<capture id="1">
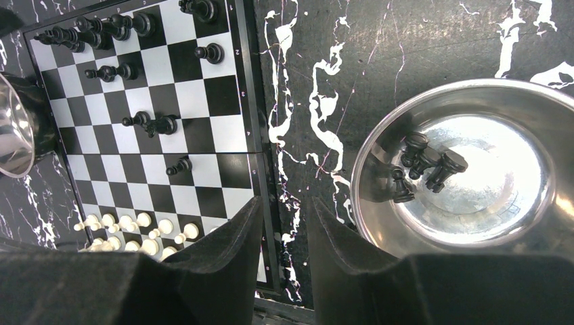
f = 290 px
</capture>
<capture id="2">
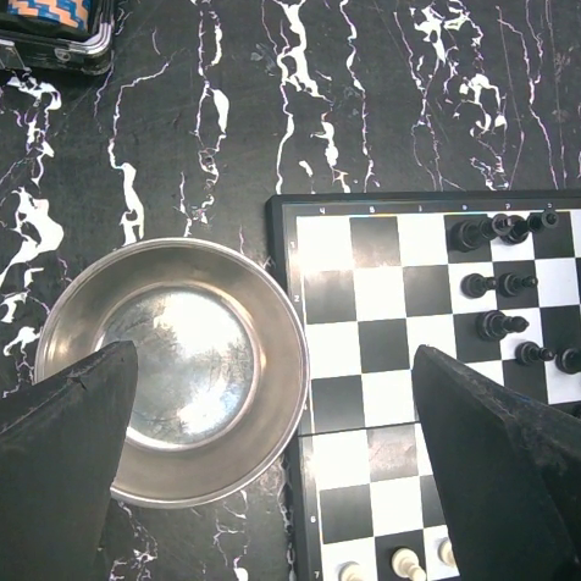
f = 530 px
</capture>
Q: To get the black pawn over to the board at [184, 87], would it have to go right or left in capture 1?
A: Left.
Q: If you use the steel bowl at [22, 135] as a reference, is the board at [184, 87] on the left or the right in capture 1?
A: Right.
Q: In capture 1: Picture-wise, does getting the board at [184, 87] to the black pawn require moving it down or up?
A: Down.
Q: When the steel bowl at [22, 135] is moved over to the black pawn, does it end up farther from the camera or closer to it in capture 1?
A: Closer.
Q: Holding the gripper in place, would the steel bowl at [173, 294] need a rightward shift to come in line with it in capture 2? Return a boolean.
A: True
